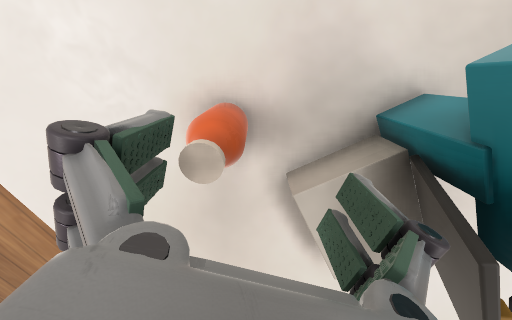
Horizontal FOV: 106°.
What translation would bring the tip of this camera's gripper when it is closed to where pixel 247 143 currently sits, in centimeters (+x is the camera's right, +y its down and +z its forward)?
(-1.0, -3.5, 13.5)

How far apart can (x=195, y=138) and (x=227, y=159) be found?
1.25 inches

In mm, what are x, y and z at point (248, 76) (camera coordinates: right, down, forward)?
(-9, -99, 231)

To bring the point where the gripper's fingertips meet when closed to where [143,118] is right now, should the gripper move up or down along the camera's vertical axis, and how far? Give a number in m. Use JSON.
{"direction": "up", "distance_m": 0.032}

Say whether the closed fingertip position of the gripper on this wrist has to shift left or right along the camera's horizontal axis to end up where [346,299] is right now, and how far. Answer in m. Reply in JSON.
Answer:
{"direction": "right", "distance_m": 0.021}

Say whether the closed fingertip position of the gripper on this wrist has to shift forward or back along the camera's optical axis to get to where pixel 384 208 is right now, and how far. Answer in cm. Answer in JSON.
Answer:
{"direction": "back", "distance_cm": 3.6}

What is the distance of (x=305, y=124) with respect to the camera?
0.253m

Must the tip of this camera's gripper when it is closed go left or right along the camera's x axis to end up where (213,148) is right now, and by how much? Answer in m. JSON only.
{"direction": "left", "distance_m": 0.028}

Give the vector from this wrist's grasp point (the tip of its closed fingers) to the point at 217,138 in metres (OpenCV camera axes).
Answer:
(-0.030, -0.030, 0.029)

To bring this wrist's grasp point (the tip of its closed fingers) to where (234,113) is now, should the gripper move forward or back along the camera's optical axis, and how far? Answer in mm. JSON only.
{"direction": "forward", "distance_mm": 71}

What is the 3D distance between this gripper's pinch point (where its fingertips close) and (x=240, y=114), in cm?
11.1

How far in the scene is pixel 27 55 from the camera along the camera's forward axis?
0.223 meters

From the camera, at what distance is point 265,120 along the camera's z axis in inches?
9.89

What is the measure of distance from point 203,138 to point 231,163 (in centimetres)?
4.3

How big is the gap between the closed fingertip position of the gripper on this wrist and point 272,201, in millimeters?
181

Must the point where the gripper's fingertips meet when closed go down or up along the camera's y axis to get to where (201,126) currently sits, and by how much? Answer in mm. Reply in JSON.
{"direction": "up", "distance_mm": 41}

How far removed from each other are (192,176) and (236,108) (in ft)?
0.375

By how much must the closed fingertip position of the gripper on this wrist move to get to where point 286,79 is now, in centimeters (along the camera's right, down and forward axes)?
(3.7, -10.9, 10.4)

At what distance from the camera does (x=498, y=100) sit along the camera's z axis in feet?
0.368

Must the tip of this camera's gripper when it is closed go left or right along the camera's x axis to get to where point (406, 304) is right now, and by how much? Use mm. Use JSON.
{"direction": "right", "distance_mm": 34}
